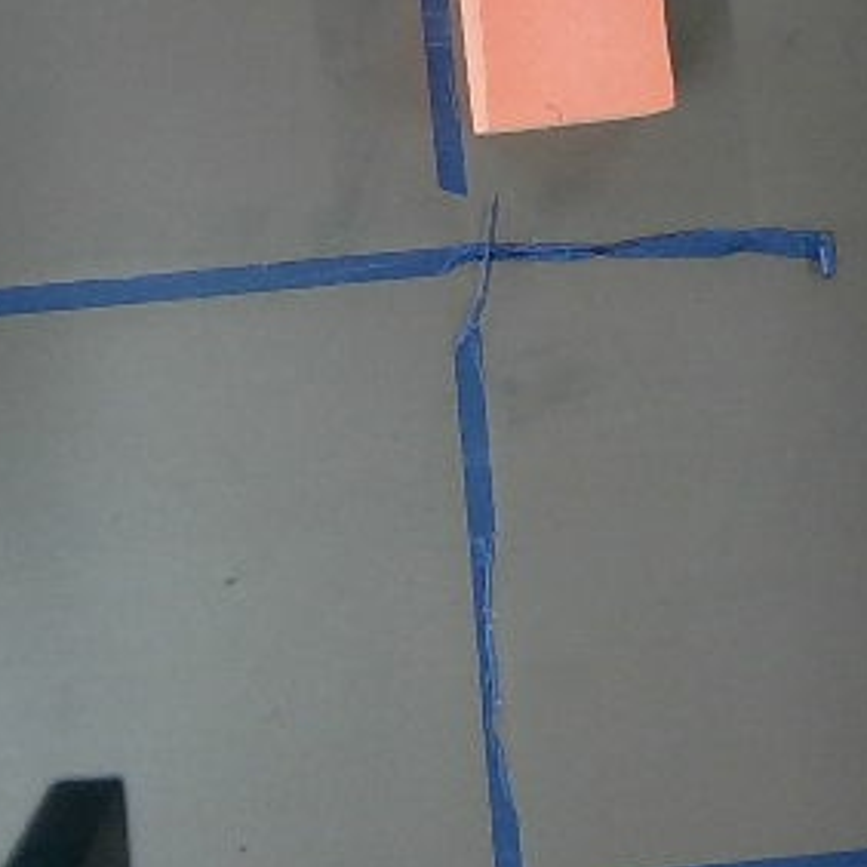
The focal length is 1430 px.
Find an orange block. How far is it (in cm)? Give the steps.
Position in the image: (561, 1)
Edges: (466, 35), (662, 15)
Span in pixels = √((662 − 466)² + (35 − 15)²) = 197 px
Actual span ≈ 6.2 cm
Depth = focal length × actual span ÷ span in pixels = 1430 × 6.2 ÷ 197 = 45.0 cm
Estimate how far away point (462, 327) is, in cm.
51.7
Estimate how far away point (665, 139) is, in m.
0.514
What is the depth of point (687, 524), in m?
0.524
